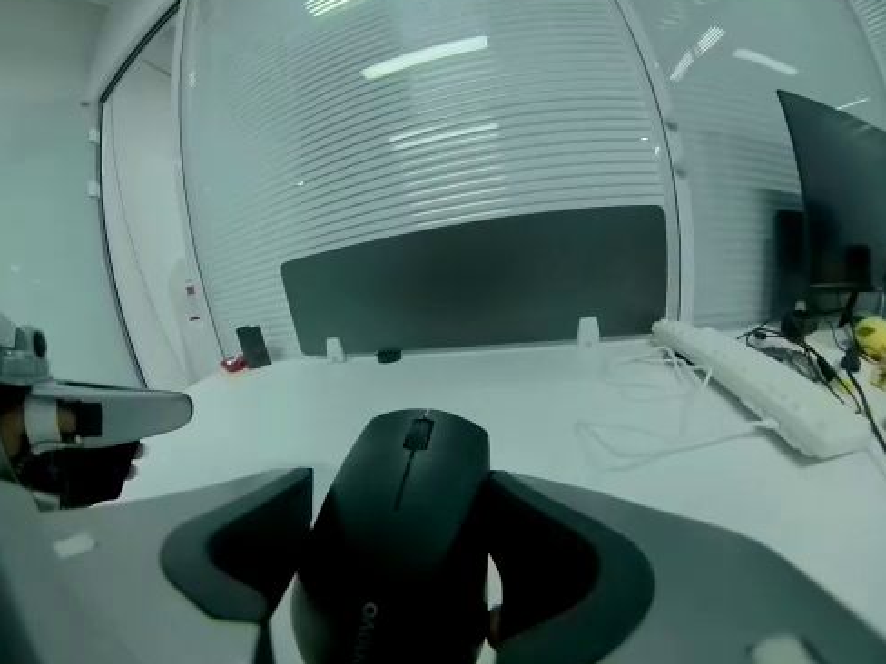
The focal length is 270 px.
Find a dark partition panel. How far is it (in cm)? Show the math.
Pixel: (476, 294)
Edges: (470, 222), (482, 344)
Size in the image = sqrt((482 - 470)^2 + (344 - 222)^2) = 123 px
Actual size ≈ 22.9 cm
Depth = focal length * actual size / size in the image = 270 * 22.9 / 123 = 50.3 cm
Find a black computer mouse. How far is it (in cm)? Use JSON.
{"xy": [400, 559], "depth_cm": 7.2}
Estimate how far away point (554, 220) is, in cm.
41.2
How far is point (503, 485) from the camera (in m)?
0.090
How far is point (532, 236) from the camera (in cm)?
43.2
